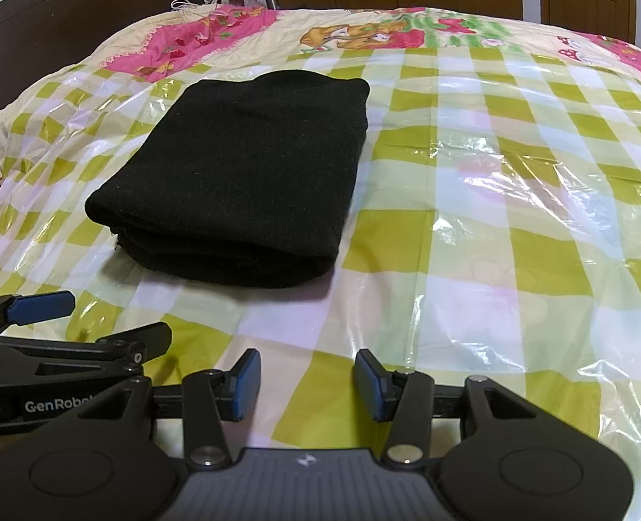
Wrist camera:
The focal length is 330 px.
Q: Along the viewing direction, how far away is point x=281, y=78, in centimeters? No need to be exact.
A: It's 30 cm away.
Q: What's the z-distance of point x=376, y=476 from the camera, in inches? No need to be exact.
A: Its depth is about 2 in.
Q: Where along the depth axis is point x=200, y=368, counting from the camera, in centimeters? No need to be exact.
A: The camera is 18 cm from point x=200, y=368.
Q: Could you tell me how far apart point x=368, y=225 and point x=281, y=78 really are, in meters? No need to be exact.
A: About 0.19 m, straight-line.
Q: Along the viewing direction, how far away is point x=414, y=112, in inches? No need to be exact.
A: 13 in or so.
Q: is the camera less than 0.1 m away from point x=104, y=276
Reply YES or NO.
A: NO
